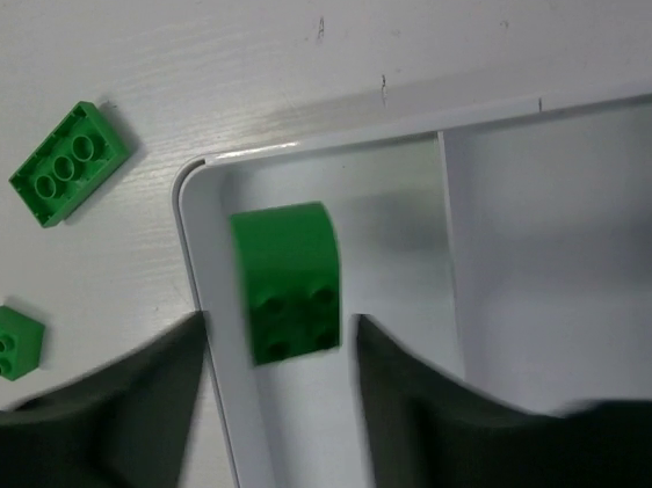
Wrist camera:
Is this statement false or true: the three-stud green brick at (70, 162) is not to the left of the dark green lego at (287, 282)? false
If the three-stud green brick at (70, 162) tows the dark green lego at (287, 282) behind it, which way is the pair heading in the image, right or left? left
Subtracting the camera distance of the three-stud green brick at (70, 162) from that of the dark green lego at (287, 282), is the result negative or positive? negative
